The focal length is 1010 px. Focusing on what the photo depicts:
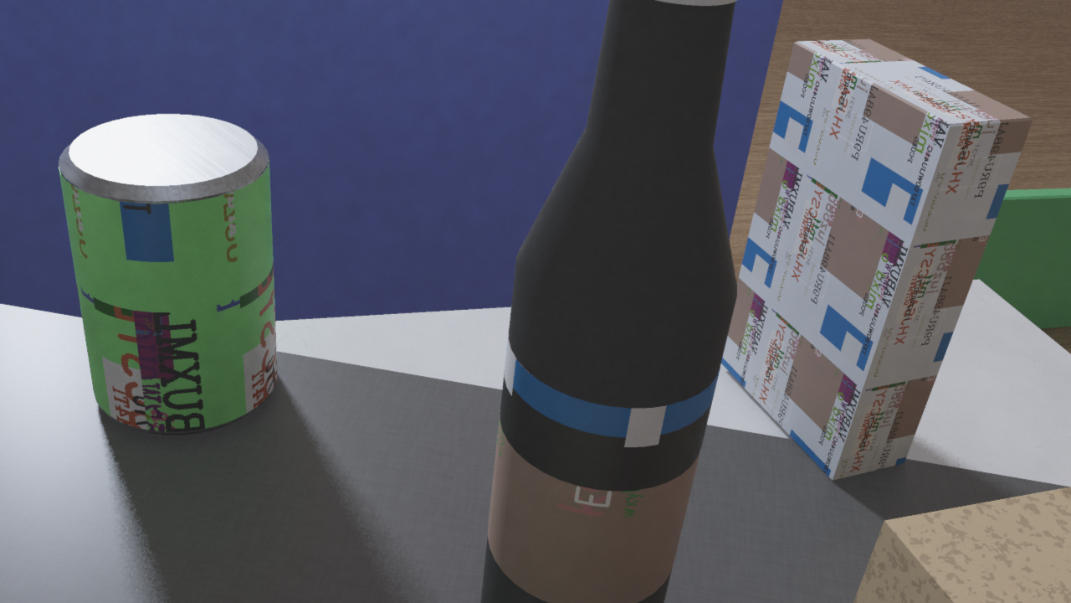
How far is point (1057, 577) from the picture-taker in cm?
30.5

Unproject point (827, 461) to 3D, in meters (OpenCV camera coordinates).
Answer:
(0.122, 0.067, 0.424)

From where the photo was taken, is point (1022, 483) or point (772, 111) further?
point (772, 111)

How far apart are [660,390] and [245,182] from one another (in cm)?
18.7

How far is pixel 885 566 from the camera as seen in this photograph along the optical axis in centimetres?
32.1

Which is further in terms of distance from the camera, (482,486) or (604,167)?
(482,486)

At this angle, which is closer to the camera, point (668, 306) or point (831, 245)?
point (668, 306)

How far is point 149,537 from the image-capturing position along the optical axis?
359mm

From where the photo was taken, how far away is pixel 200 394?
1.295 ft

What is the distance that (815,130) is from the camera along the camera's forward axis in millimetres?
404

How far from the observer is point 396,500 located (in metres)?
0.387

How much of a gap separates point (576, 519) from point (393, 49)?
0.544 metres

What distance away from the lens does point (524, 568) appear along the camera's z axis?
299 millimetres

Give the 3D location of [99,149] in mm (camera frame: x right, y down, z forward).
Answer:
(-159, -55, 370)

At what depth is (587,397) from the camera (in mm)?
260

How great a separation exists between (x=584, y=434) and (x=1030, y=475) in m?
0.274
